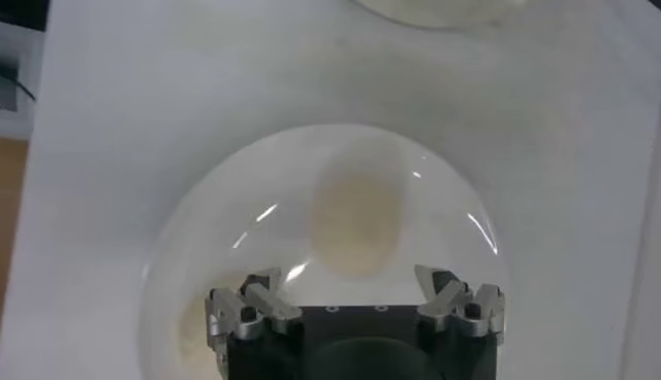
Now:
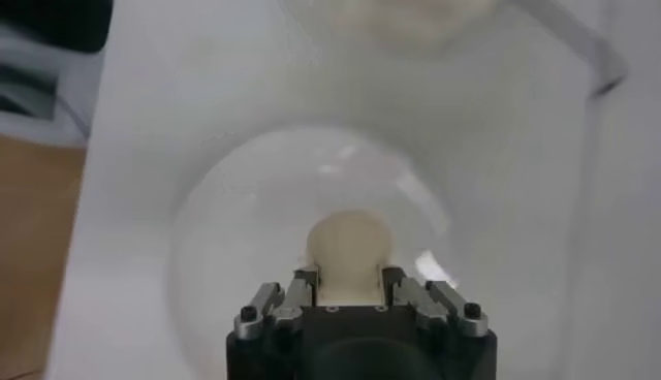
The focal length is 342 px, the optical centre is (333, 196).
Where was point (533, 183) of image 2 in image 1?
[588, 189]
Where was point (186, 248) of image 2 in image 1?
[164, 284]
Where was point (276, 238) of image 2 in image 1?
[280, 266]
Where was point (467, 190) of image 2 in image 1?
[512, 199]
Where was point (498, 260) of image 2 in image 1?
[546, 283]
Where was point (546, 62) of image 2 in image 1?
[607, 40]
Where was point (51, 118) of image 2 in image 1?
[14, 108]
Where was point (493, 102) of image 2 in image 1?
[544, 91]
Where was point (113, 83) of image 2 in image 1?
[58, 64]
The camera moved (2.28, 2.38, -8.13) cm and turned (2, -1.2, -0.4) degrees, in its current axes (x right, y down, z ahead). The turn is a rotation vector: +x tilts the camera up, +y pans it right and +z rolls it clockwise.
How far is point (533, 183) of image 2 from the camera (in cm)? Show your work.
Match in image 1: (588, 189)
Lens distortion: small
Without the rotation = (588, 189) rotated by (-2, 1.2, 0.4) degrees = (599, 203)
Shift in x = 599 − 533 = 66 px
Pixels from centre = 599 − 333 = 266 px
Depth = (focal length × move right − pixels from centre × move ahead) / shift = (342 × 2.28 − 266 × (-8.13)) / 66 = (779.76 − (-2162.58)) / 66 = 2942.34 / 66 = 44.6 cm
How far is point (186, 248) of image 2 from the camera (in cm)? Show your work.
Match in image 1: (164, 284)
Lens distortion: small
Without the rotation = (164, 284) rotated by (-2, 1.2, 0.4) degrees = (171, 295)
Shift in y = 295 − 248 = 47 px
Pixels from centre = 295 − 196 = 99 px
Depth = (focal length × move down − pixels from centre × move ahead) / shift = (342 × 2.38 − 99 × (-8.13)) / 47 = (813.96 − (-804.87)) / 47 = 1618.83 / 47 = 34.4 cm
